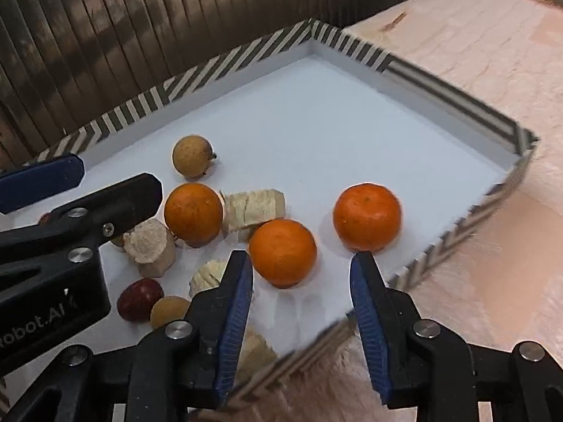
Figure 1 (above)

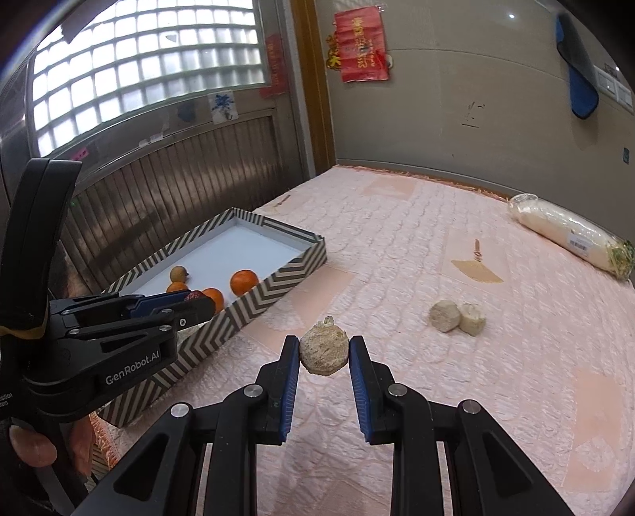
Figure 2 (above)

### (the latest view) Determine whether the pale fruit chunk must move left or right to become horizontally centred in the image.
left

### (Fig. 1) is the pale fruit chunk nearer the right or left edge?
left

